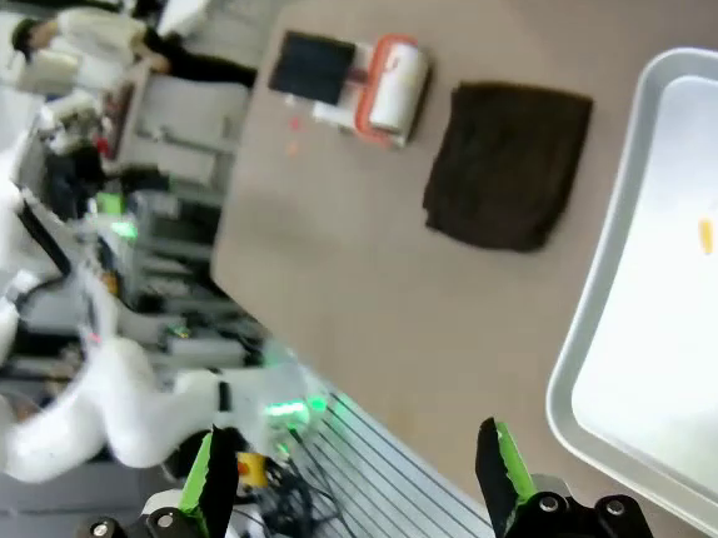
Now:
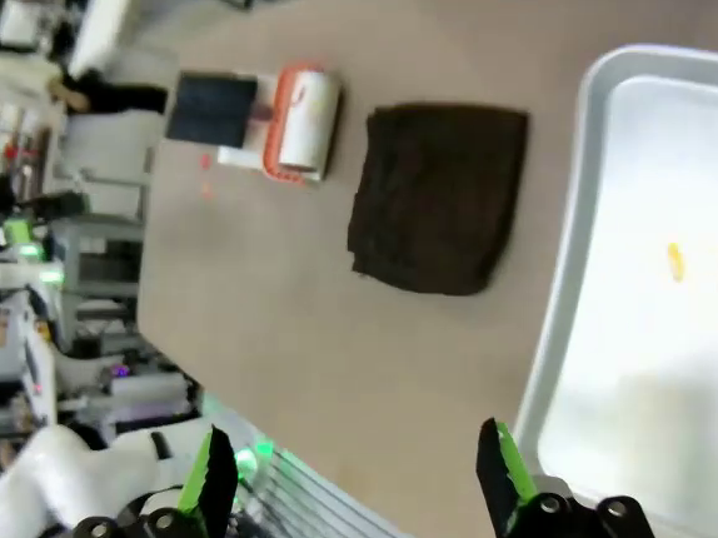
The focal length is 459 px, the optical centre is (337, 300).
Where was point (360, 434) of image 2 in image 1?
[415, 378]
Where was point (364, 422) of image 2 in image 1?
[420, 366]
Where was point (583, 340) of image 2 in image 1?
[625, 300]
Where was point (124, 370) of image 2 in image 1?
[184, 331]
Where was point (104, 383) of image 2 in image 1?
[163, 342]
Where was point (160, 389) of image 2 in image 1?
[217, 353]
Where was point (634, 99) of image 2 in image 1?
[685, 96]
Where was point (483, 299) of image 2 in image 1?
[540, 258]
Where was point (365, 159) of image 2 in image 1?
[447, 129]
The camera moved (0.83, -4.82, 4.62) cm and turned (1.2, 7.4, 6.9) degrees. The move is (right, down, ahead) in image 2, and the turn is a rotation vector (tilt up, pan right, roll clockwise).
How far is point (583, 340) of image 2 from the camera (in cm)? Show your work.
Match in image 1: (625, 300)
Lens distortion: too large to triangulate
Depth: about 30.7 cm
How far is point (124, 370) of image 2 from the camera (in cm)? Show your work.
Match in image 1: (184, 331)
Lens distortion: too large to triangulate
Depth: about 218.2 cm
